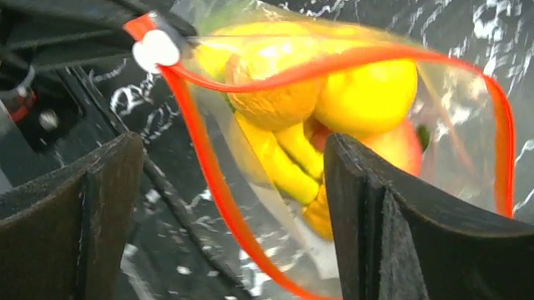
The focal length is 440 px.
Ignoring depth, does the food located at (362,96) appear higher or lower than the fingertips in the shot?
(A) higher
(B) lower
(A)
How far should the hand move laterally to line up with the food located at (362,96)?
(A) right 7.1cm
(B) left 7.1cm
(A)
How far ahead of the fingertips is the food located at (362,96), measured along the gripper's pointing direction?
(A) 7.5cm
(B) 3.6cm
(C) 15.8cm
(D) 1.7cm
(A)
